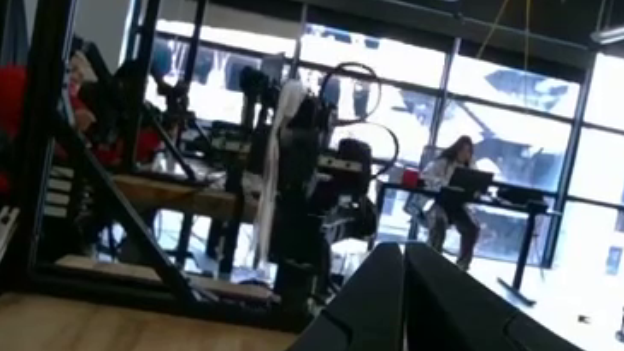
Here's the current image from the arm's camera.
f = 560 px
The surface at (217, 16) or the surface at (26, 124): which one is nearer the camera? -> The surface at (26, 124)
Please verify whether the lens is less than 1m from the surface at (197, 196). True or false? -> False
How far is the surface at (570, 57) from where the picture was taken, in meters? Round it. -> About 4.4m
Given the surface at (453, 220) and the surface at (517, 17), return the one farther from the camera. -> The surface at (517, 17)
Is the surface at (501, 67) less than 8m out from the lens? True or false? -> True
